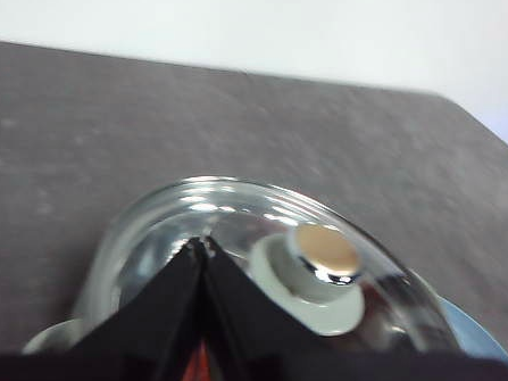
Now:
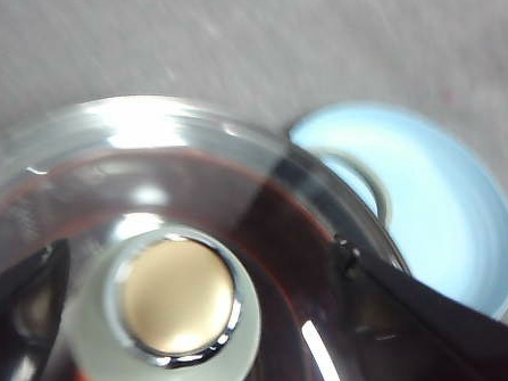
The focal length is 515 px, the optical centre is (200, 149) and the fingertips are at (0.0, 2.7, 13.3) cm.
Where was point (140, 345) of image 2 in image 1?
[308, 264]
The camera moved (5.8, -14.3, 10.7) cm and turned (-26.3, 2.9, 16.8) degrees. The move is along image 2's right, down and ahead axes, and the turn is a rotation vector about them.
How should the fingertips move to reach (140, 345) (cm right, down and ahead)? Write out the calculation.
In image 1: (308, 264)
Lens distortion: small
With the camera's turn undone = (308, 264) rotated by (26.3, -2.9, -16.8) degrees = (276, -6)
Shift in y = -6 - 345 = -351 px
Pixels from centre = -6 - 149 = -155 px
Depth = (focal length * move down - pixels from centre * move ahead) / shift = (515 * (-14.3) - (-155) * 10.7) / (-351) = (-7364.5 - (-1658.5)) / (-351) = -5706 / (-351) = 16.3 cm
Right of the camera = (x - centre x) * depth / focal length = (140 - 200) * 16.3 / 515 = -1.9 cm
Down from the camera = (y - centre y) * depth / focal length = (345 - 149) * 16.3 / 515 = 6.2 cm
From the fingertips = (right, down, depth) - fingertips = (-1.9, 6.2, 16.3) - (0.0, 2.7, 13.3) = (-1.9, 3.5, 3.0) cm
If I closed now, would that point be between the fingertips? no
